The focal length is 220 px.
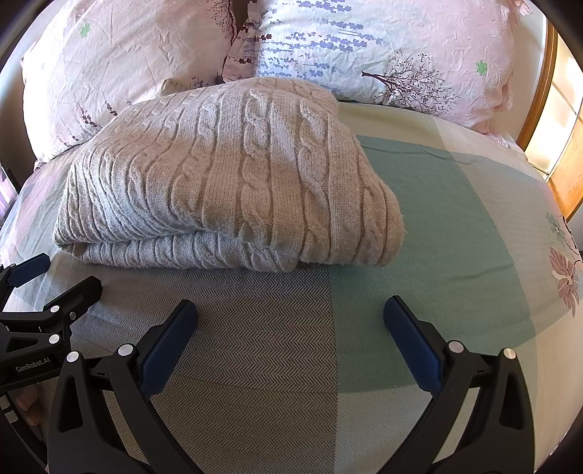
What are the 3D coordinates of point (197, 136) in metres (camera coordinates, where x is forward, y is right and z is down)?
(0.107, -0.050, -0.056)

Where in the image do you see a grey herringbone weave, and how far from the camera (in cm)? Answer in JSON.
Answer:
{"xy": [262, 346], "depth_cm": 11.5}

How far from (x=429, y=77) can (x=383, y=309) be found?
0.286m

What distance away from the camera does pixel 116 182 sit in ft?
0.300

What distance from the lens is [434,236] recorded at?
0.146 m

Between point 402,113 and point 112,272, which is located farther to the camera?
point 402,113

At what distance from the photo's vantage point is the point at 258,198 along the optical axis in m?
0.093

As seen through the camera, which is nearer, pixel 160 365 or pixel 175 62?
pixel 160 365

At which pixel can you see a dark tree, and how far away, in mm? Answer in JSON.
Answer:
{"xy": [391, 80], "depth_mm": 206}

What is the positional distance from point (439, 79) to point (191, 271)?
1.153 ft

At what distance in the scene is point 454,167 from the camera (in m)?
0.188

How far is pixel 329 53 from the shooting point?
0.644 feet

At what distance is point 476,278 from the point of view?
12.5 centimetres

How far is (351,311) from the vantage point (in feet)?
0.406

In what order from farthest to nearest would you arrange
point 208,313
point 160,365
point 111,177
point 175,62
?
point 175,62
point 208,313
point 111,177
point 160,365

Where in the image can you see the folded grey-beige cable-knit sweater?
[226, 175]

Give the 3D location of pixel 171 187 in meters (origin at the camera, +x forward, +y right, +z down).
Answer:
(0.090, -0.052, -0.023)

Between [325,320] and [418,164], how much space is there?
178mm

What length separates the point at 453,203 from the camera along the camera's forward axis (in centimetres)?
16.3

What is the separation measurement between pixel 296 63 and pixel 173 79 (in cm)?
16.2
